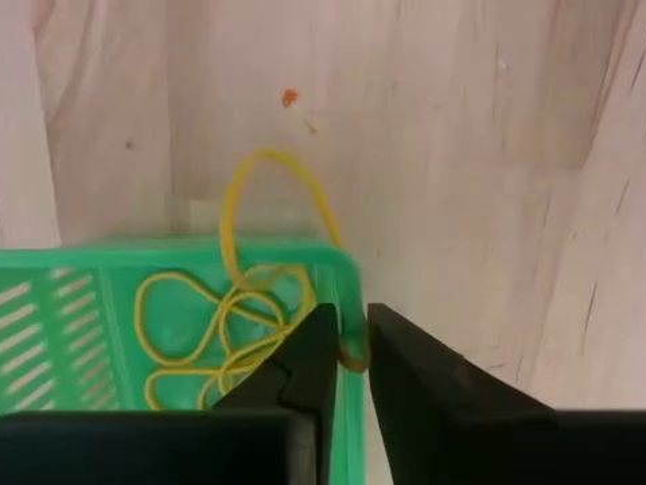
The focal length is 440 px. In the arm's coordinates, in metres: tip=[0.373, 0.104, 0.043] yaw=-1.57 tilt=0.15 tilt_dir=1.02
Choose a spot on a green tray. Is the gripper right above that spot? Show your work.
Green tray: pixel (30, 307)
Spot straight below the gripper: (363, 259)
Gap right in the picture ≈ -0.112 m
Gap up in the picture ≈ -0.014 m
Picture right, in the arm's axes = (cos(yaw), sin(yaw)) = (cos(-1.57), sin(-1.57)) = (0.001, -1.000)
Picture up, in the arm's axes = (-sin(yaw), cos(yaw)) = (1.000, 0.001)
Move = gap right · picture right + gap up · picture up = -0.112 · (0.001, -1.000) + (-0.014) · (1.000, 0.001) = (-0.014, 0.112) m
Target = tip + move = (0.373, 0.104) + (-0.014, 0.112) = (0.359, 0.216) m
Distance to move = √((-0.014)² + 0.112²) = 0.113 m
Lined up (within 0.02 m)? 0.113 ≥ 0.02, so no
